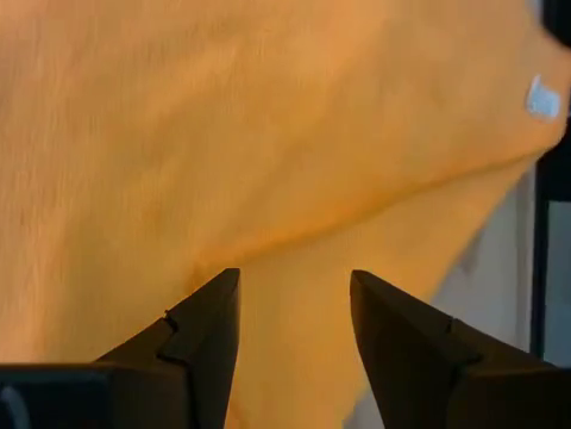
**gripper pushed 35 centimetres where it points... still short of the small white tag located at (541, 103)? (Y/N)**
N.

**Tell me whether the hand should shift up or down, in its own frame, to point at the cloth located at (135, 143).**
Up.

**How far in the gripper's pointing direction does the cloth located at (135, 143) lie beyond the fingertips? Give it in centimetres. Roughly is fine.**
~2 centimetres.

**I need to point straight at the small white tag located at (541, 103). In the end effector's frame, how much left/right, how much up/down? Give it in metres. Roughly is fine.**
0.16 metres to the right / 0.04 metres up.

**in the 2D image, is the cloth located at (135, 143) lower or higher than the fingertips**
Higher.

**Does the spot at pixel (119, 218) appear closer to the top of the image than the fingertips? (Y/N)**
Y.

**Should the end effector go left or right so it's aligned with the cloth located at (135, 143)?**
Left.

